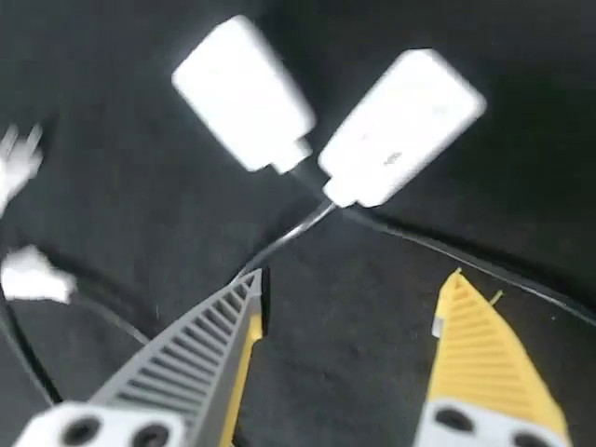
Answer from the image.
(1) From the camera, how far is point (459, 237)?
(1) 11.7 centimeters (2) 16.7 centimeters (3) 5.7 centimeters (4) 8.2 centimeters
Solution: 2
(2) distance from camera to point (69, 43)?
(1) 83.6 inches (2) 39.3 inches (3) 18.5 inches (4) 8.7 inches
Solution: 4
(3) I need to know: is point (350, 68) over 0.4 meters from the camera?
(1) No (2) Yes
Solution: 1
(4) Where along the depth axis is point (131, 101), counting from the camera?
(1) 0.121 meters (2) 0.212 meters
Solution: 2
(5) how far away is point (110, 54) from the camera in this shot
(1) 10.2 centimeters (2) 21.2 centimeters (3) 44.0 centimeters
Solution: 2
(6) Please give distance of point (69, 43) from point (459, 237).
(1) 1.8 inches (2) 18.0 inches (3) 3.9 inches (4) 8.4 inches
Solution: 4
